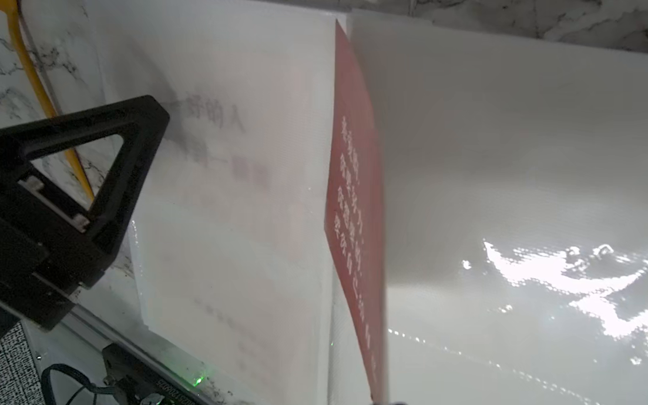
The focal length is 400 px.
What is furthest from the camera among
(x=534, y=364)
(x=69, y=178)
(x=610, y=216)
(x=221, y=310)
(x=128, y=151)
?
(x=69, y=178)

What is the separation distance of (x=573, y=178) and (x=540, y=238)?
24mm

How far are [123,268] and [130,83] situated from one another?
0.540 feet

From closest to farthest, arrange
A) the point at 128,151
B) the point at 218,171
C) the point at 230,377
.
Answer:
the point at 128,151 → the point at 218,171 → the point at 230,377

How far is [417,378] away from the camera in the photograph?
18.5 cm

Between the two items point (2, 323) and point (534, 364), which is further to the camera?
point (2, 323)

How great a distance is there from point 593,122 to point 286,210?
0.145 metres

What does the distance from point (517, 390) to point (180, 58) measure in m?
0.224

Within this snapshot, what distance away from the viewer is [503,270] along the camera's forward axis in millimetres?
145

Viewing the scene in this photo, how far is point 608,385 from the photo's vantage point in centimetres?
13.2

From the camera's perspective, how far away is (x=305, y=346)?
0.238 metres

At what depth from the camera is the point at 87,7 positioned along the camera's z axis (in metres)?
0.267

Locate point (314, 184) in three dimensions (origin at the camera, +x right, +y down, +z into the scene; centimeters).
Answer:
(-0.3, -0.8, 19.4)

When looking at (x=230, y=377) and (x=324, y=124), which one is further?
(x=230, y=377)

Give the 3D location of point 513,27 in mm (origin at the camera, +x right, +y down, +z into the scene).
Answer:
(67, -57, 129)

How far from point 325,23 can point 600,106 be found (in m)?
0.107

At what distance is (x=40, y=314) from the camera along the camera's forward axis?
0.167 meters

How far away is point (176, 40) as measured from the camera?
224 millimetres

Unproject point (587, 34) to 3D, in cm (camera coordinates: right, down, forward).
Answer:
(8.6, -5.1, 11.6)

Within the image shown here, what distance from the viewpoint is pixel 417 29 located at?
145mm

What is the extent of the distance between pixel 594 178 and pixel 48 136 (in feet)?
0.704

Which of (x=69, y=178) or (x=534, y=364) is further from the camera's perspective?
(x=69, y=178)

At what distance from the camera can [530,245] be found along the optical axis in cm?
13.5
